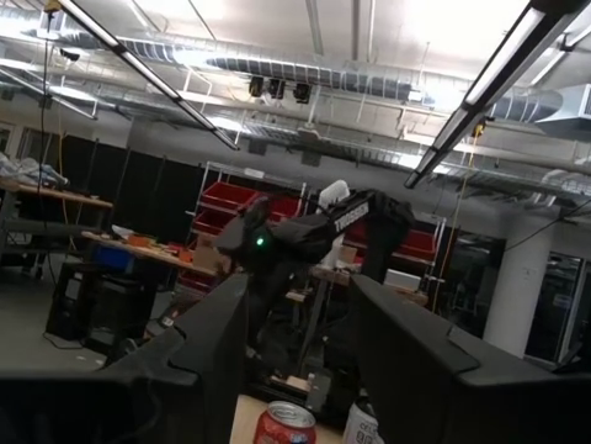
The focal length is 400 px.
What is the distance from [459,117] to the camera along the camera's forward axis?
295.9cm

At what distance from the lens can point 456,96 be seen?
3.459m

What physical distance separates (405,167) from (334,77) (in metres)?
1.609

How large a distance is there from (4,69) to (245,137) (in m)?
3.022

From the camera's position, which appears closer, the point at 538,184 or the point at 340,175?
the point at 538,184

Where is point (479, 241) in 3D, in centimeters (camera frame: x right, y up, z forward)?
(211.4, -22.1, 476.6)

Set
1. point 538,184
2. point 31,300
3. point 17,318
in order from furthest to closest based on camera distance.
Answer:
point 538,184 → point 31,300 → point 17,318

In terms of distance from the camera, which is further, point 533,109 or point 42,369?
point 533,109

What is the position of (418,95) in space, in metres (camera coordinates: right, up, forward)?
(1.049, 1.089, 3.535)

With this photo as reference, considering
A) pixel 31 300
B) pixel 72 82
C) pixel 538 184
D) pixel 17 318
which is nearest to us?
pixel 17 318

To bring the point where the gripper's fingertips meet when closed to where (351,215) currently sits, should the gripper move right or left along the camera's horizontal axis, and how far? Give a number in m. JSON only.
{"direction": "right", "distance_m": 0.088}

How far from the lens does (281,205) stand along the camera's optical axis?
4.138 m

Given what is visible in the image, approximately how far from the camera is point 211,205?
4.270 meters

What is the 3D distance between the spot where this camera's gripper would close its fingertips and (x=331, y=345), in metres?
0.671

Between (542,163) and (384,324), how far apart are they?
178.98 inches

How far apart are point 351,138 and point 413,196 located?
1018mm

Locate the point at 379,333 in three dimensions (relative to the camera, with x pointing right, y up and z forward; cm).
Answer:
(1.8, -2.3, 8.5)

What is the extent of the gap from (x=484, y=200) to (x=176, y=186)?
3610 mm

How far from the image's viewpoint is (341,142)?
4696 mm

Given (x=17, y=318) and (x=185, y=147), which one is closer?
(x=17, y=318)

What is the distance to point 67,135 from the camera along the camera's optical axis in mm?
4826

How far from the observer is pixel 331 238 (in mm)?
606

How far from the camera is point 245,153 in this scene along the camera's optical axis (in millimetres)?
4982

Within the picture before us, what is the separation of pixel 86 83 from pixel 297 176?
2850 millimetres

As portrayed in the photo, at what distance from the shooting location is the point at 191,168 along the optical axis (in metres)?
4.722

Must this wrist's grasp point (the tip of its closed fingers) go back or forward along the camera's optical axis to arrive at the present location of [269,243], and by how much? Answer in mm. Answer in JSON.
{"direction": "forward", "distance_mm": 415}

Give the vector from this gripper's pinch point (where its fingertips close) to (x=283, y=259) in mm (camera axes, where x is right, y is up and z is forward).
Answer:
(-19, -32, 444)
